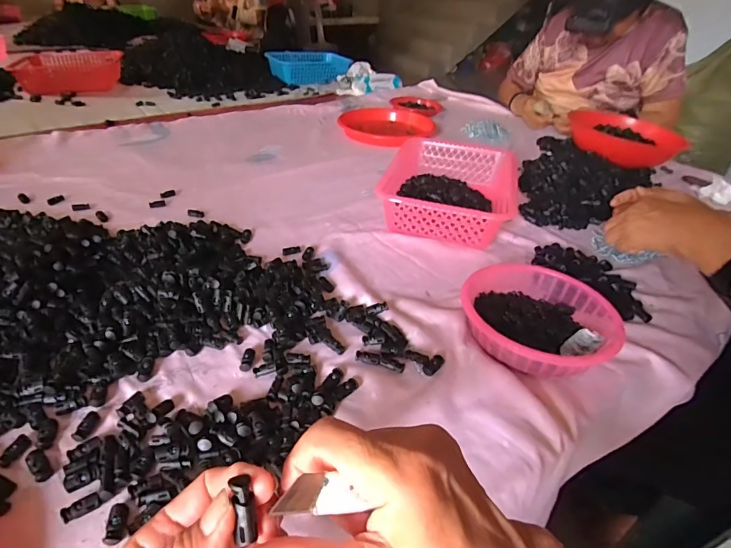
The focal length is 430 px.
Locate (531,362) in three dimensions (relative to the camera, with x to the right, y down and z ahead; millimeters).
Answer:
(171, 92, 464)

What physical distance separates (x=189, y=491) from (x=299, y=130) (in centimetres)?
95.4

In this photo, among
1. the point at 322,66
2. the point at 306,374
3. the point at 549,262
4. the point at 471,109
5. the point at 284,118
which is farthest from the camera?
the point at 322,66

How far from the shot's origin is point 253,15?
6.693 feet

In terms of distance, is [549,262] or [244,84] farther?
[244,84]

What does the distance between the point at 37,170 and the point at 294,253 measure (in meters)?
0.561

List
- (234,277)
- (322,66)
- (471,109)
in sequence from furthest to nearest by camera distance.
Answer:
1. (322,66)
2. (471,109)
3. (234,277)

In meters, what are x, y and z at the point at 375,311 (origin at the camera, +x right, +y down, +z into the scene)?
(0.010, 0.047, 0.530)

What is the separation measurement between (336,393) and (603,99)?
1133 millimetres

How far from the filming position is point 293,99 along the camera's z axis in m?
1.279

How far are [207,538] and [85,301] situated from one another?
42.0cm

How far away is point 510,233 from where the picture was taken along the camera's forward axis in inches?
28.50

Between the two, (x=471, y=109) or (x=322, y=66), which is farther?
(x=322, y=66)

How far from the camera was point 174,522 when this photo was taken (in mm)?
198

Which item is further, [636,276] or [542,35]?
[542,35]

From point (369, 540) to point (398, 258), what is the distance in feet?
1.599

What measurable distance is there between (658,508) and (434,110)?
41.19 inches

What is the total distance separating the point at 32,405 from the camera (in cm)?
37.5

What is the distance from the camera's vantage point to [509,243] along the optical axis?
2.310 ft

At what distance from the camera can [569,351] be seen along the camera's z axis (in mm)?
501

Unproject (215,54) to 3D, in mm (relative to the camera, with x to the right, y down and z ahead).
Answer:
(-493, -718, 1355)

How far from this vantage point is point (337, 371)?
456 mm

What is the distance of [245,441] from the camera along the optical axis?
36.9 cm
